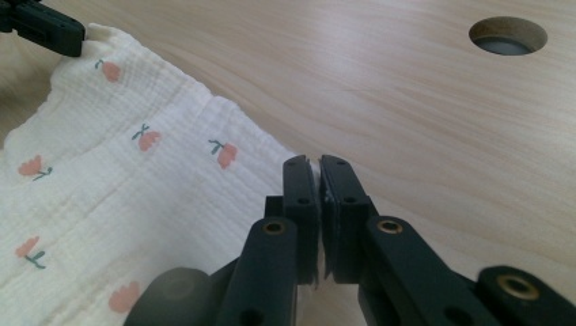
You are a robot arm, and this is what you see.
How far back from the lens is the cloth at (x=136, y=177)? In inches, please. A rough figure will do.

8 in

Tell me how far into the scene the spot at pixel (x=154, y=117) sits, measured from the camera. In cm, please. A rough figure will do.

22 cm

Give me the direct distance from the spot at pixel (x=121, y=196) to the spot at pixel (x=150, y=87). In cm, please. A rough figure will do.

9 cm

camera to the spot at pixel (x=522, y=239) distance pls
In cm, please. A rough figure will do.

14 cm

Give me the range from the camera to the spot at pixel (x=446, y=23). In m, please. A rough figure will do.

0.24 m

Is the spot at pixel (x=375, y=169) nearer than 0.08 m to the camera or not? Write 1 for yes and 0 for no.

0

